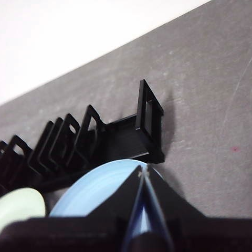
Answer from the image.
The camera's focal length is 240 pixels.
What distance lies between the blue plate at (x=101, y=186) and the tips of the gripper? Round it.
27 cm
